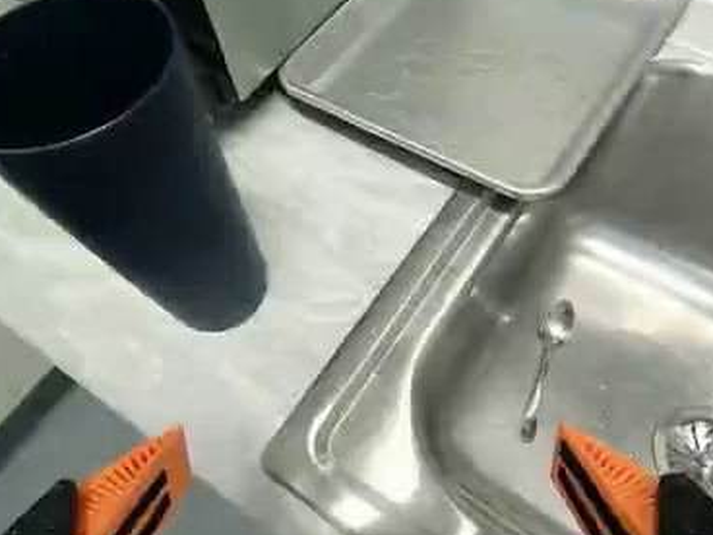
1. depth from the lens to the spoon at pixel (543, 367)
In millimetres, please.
Approximately 482 millimetres
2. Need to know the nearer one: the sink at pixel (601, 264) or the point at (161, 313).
The point at (161, 313)
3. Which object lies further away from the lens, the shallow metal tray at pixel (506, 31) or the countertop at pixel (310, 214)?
The shallow metal tray
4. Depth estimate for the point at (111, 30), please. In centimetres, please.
Approximately 21.5 centimetres
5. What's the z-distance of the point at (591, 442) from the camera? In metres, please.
Approximately 0.148 metres
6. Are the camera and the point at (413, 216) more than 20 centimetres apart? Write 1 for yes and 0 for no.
1
